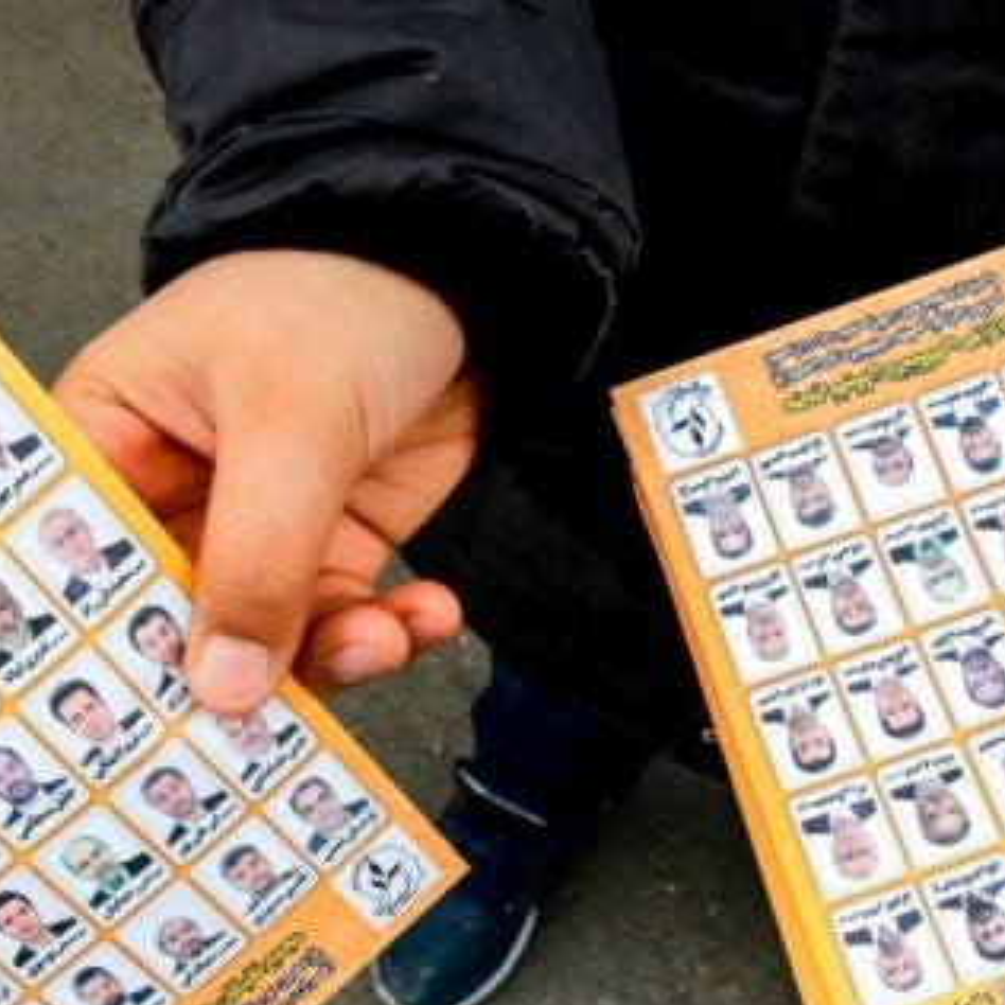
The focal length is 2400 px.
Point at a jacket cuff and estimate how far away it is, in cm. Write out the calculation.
Location: (411, 230)
Edges: (176, 179), (615, 281)
Size in the image = sqrt((615 - 176)^2 + (281 - 179)^2) = 451 px
Real size ≈ 10.6 cm
Depth = focal length * real size / size in the image = 2400 * 10.6 / 451 = 56.4 cm
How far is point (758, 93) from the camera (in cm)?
59.6
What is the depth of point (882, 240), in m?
0.615
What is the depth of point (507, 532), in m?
0.715
